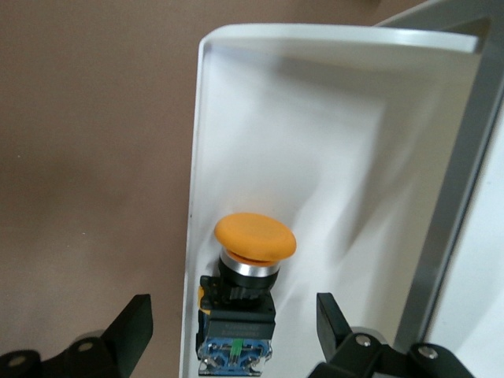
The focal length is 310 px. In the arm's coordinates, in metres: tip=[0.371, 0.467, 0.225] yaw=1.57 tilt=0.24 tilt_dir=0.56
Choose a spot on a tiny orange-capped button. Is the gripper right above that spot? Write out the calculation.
Tiny orange-capped button: pixel (254, 236)
Spot straight below the gripper: (233, 301)
Gap right in the picture ≈ 0.009 m
Gap up in the picture ≈ 0.046 m
Picture right, in the arm's axes = (cos(yaw), sin(yaw)) = (cos(1.57), sin(1.57)) = (0.001, 1.000)
Picture up, in the arm's axes = (-sin(yaw), cos(yaw)) = (-1.000, 0.001)
Move = gap right × picture right + gap up × picture up = 0.009 × (0.001, 1.000) + 0.046 × (-1.000, 0.001) = (-0.046, 0.009) m
Target = tip + move = (0.371, 0.467) + (-0.046, 0.009) = (0.325, 0.476) m
Length of the move = √((-0.046)² + 0.009²) = 0.047 m
Lined up (within 0.02 m)? 0.047 ≥ 0.02, so no
